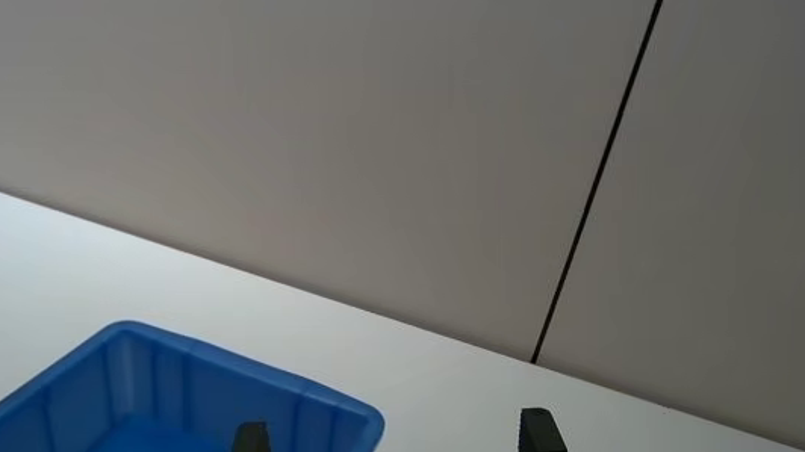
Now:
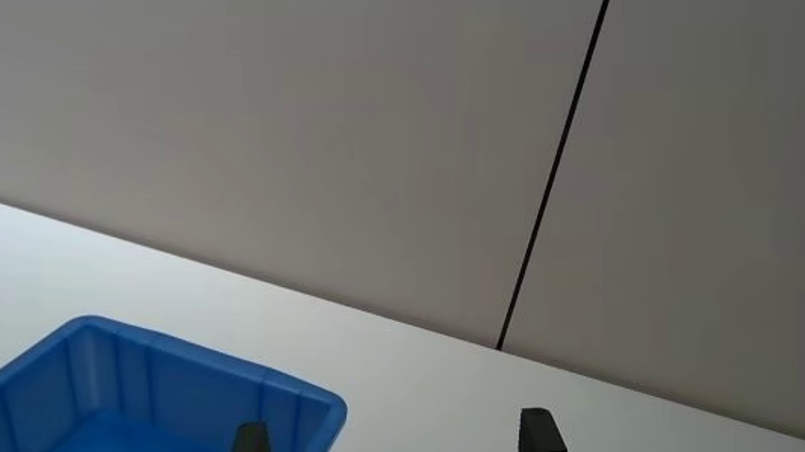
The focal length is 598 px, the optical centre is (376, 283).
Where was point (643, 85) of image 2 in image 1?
[693, 96]
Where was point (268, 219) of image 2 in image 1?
[303, 226]
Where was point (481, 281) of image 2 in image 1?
[518, 293]
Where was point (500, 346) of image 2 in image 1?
[535, 360]
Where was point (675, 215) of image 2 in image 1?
[722, 230]
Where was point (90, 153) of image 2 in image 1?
[127, 157]
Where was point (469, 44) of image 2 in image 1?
[513, 53]
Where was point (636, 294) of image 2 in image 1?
[678, 310]
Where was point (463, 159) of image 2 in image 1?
[503, 169]
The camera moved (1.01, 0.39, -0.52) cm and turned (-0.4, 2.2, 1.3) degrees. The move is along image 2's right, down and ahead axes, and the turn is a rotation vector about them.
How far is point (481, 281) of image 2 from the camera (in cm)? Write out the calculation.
In image 1: (518, 293)
Lens distortion: small
Corrected for the turn = (518, 293) rotated by (0.4, -2.2, -1.3) degrees = (494, 286)
Parallax in x = 494 - 481 = 13 px
Pixels from centre = 494 - 376 = 118 px
Depth = (focal length · move right - pixels from centre · move ahead) / parallax = (598 · 1.01 - 118 · (-0.52)) / 13 = (603.98 - (-61.36)) / 13 = 665.34 / 13 = 51.2 cm
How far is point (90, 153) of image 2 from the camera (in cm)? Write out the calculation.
In image 1: (127, 157)
Lens distortion: small
Corrected for the turn = (127, 157) rotated by (0.4, -2.2, -1.3) degrees = (96, 156)
Parallax in x = 96 - 90 = 6 px, too small to triangulate
Depth ≈ 55.9 cm
